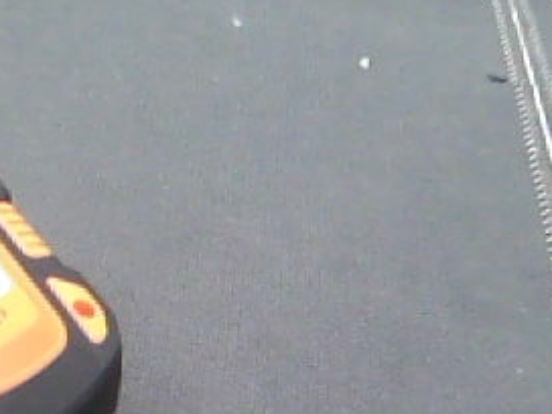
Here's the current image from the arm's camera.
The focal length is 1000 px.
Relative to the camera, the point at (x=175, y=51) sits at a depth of 26.1 inches.
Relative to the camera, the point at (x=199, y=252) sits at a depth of 20.5 inches.
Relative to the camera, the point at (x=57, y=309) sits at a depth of 10.0 inches.
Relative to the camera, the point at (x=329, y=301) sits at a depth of 19.9 inches.
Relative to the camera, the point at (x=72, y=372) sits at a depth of 9.7 inches.
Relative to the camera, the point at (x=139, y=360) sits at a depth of 18.1 inches.
